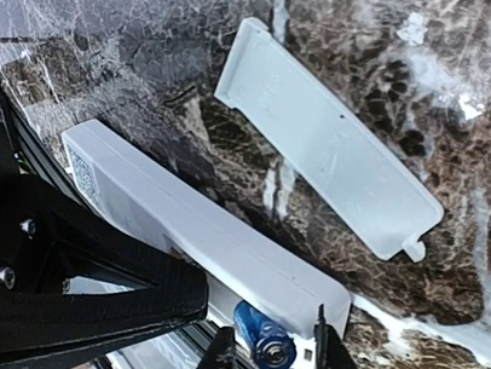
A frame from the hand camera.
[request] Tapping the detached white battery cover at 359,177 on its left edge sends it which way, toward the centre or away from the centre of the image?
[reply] away from the centre
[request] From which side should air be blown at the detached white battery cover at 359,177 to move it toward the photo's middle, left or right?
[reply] right
